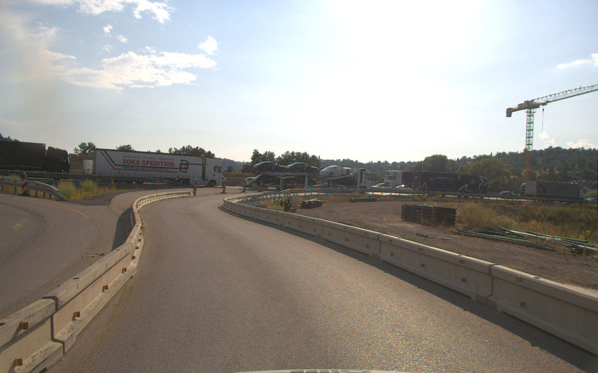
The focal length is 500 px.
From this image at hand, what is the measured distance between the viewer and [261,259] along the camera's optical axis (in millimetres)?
10154

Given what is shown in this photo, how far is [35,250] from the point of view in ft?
36.5

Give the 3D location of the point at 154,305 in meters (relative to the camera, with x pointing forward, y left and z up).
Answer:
(6.41, 1.91, -1.48)

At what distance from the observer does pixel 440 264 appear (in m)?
7.85

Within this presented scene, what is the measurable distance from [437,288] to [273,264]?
10.9 ft

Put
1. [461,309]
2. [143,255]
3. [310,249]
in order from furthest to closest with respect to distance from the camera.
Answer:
[310,249] > [143,255] > [461,309]

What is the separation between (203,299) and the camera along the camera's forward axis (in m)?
6.77

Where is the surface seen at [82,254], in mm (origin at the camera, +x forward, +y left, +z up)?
(10653, 4684, -1427)

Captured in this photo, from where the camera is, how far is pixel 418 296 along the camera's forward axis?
6.93 meters

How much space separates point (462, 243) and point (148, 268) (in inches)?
500

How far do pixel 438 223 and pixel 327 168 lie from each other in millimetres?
52203

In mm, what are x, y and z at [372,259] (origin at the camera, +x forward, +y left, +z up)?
(10341, -1400, -1483)

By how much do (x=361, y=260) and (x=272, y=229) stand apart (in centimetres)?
714

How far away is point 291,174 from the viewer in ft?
247

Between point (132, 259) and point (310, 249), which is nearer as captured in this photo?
point (132, 259)

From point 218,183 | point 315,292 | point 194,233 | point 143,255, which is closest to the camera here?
point 315,292

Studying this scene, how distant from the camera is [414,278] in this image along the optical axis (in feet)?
26.8

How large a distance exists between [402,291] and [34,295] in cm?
507

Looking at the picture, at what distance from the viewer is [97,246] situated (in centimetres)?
1199

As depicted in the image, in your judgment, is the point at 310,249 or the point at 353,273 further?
the point at 310,249

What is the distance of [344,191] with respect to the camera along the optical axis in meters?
70.3

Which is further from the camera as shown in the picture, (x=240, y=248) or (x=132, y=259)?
(x=240, y=248)

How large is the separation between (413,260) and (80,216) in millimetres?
16454
